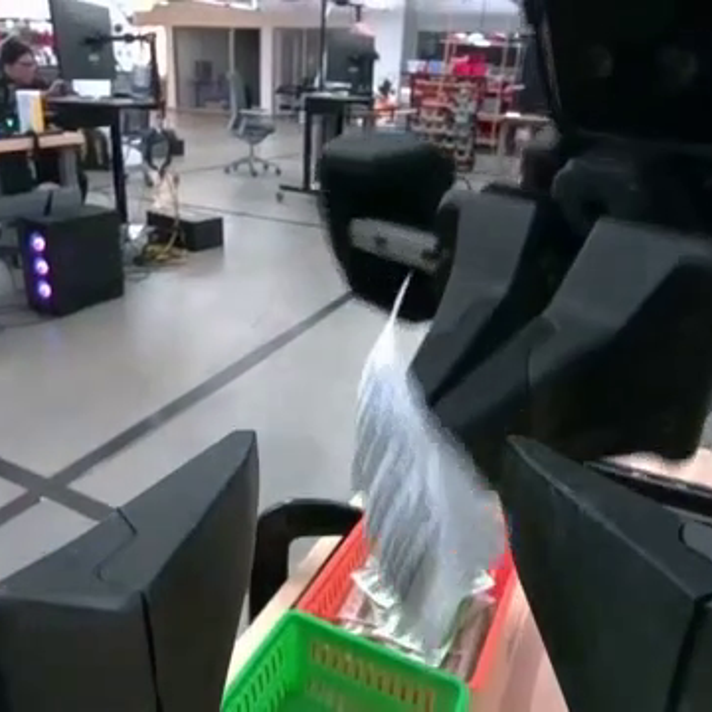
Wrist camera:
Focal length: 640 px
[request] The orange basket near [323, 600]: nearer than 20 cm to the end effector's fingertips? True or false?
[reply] False.
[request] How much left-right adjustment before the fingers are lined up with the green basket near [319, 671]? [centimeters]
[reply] 2.0 cm left.
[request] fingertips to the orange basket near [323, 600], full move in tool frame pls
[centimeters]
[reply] 1.8 cm left, 22.1 cm down, 22.7 cm forward.
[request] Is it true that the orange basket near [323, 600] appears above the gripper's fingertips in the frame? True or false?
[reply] False.
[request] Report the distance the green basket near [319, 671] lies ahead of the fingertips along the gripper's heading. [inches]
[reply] 7.6 in.
